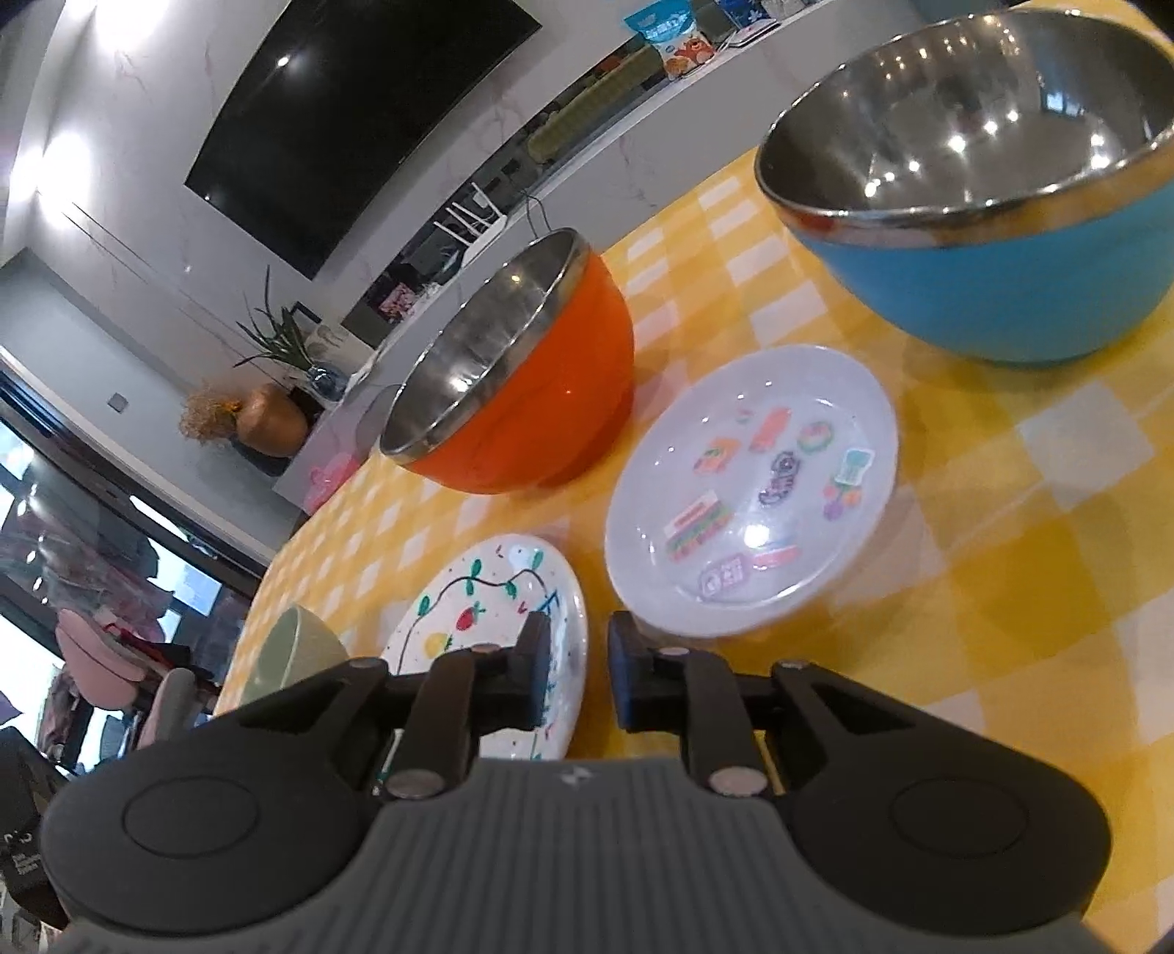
### Hit the dark screen at (353, 125) from its left side, as seen in the image: would it move toward the picture's middle?
yes

### Ignoring the half of the frame that the dark screen at (353, 125) is missing from, which half remains to look at, left or right?
left

